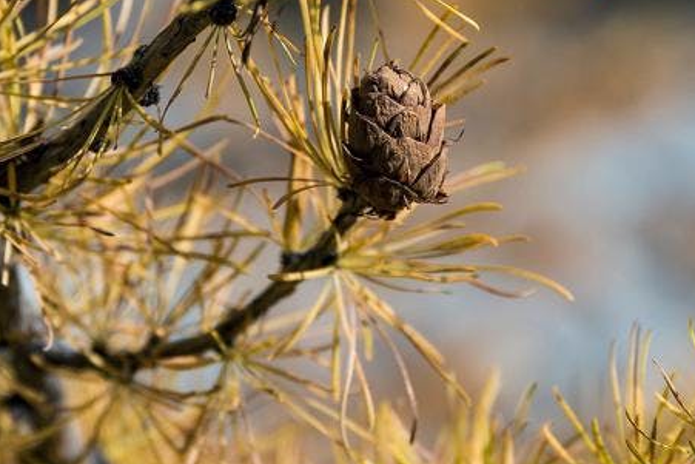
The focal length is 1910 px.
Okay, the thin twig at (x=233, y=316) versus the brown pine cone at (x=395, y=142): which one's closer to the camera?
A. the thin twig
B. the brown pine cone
B. the brown pine cone
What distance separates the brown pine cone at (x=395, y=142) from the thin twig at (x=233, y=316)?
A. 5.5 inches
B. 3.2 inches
B. 3.2 inches
